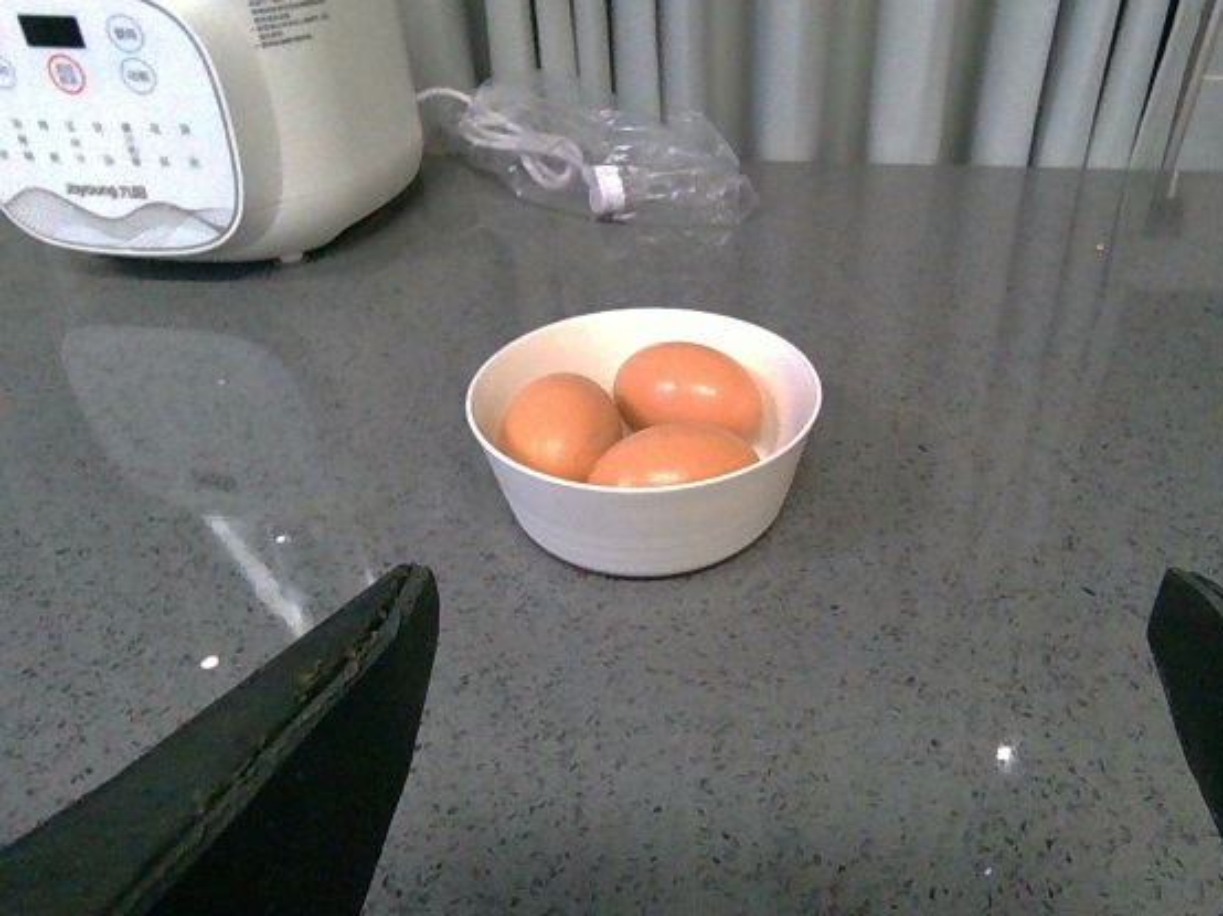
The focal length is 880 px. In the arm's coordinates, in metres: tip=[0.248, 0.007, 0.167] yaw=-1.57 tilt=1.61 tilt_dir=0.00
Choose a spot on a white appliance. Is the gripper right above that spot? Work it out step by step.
White appliance: at (208, 104)
Spot straight below the gripper: below the image
Gap right in the image ≈ -0.251 m
Gap up in the image ≈ 0.361 m
Image right, in the arm's axes = (cos(yaw), sin(yaw)) = (cos(-1.57), sin(-1.57)) = (0.001, -1.000)
Image up, in the arm's axes = (-sin(yaw), cos(yaw)) = (1.000, 0.001)
Move = gap right * image right + gap up * image up = -0.251 * (0.001, -1.000) + 0.361 * (1.000, 0.001) = (0.361, 0.251) m
New position = tip + move = (0.248, 0.007) + (0.361, 0.251) = (0.609, 0.258) m
Distance to move = sqrt(0.361^2 + 0.251^2) = 0.440 m
Lined up (within 0.02 m)? 0.440 >= 0.02, so no
